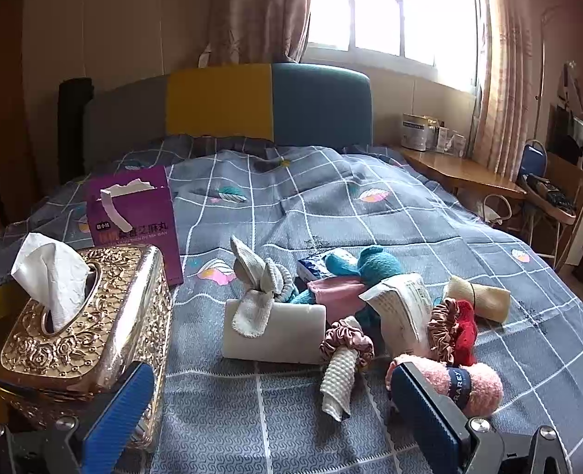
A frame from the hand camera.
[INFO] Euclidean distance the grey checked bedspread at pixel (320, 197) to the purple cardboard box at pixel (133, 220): 381 mm
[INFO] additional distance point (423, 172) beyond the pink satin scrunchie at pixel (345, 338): 769 mm
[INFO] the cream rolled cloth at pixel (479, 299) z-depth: 321 mm
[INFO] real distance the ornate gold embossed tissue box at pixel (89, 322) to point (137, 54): 1338 mm
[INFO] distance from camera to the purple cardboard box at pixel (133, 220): 285 mm
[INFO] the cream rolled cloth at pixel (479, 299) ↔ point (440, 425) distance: 335 mm
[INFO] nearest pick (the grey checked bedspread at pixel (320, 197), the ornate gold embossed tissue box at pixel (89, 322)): the ornate gold embossed tissue box
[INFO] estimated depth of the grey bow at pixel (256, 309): 254 mm
